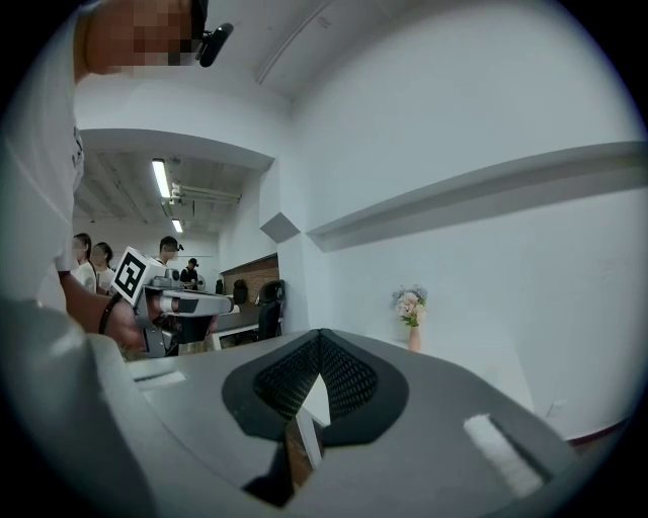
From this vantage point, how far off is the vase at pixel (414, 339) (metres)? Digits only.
0.624
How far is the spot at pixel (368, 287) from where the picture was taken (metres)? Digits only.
0.911
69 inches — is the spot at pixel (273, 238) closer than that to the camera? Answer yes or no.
yes
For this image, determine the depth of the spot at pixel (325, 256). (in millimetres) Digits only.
1185
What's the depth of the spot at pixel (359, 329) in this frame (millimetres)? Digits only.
947
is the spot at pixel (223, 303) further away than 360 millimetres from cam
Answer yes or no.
no
